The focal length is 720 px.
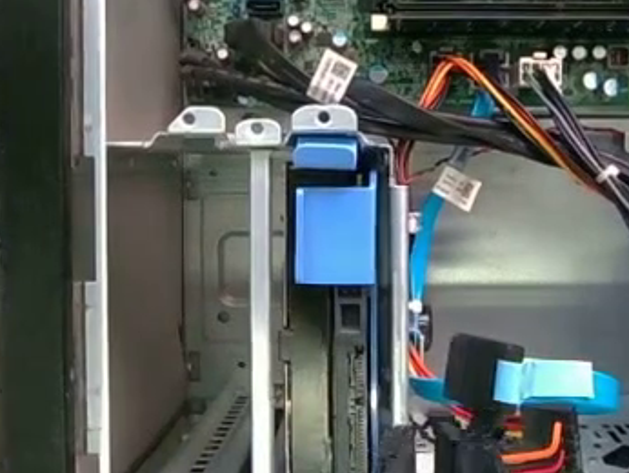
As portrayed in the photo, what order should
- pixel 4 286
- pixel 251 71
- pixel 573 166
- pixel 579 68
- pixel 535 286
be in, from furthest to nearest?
pixel 535 286
pixel 579 68
pixel 251 71
pixel 573 166
pixel 4 286

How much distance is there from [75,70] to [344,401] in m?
0.11

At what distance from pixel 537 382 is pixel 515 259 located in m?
0.20

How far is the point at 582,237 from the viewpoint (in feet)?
1.12

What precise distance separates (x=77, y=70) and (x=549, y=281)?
245 mm

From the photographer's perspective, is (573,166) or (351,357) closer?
(351,357)

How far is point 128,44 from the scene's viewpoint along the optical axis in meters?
0.26

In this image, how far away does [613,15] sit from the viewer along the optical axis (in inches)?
11.93

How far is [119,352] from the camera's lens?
260 mm

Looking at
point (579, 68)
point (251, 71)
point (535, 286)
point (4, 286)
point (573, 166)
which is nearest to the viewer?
point (4, 286)

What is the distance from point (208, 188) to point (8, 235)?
172 mm

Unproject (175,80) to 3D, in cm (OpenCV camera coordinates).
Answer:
(-6.1, -6.9, 32.4)

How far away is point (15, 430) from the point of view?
19.0 cm

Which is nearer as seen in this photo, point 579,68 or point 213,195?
point 579,68

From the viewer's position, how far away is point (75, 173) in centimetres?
18.8

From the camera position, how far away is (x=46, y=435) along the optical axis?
0.19 meters

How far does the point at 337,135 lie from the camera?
194 millimetres

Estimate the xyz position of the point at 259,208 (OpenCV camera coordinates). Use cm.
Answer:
(-1.5, -0.8, 19.9)

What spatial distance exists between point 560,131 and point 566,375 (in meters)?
0.14

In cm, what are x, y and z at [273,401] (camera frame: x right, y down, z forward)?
(-1.1, 4.5, 20.6)

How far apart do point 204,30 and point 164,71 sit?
37 millimetres

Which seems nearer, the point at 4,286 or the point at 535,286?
the point at 4,286

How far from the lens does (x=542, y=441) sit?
198 millimetres
